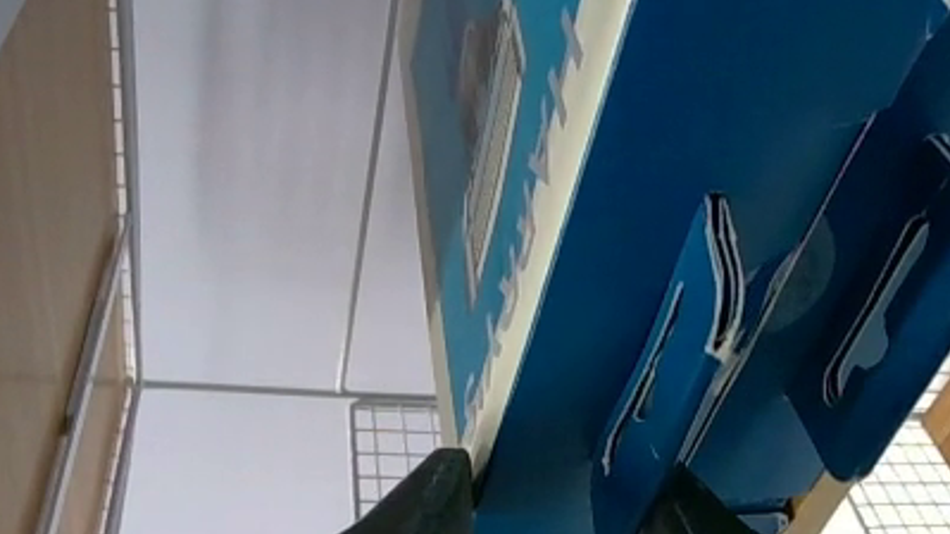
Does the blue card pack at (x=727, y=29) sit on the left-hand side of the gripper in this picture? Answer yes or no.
no
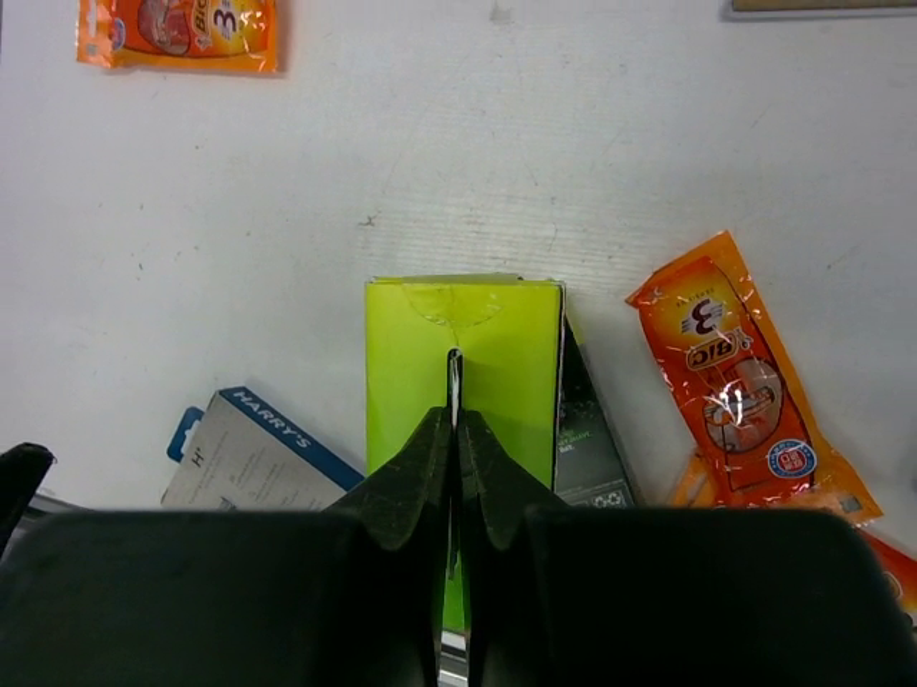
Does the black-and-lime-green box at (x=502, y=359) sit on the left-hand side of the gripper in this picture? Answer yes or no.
no
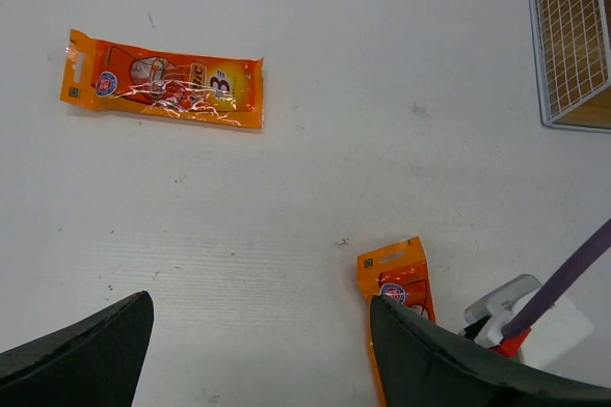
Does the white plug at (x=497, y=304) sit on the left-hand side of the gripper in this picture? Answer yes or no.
no
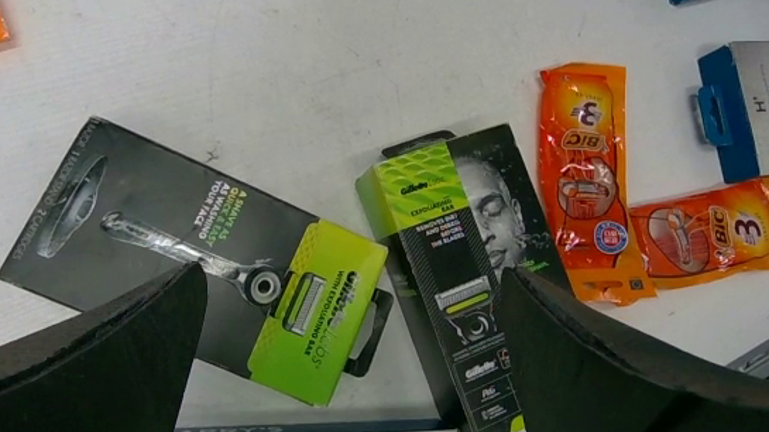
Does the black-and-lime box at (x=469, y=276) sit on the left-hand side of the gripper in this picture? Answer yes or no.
no
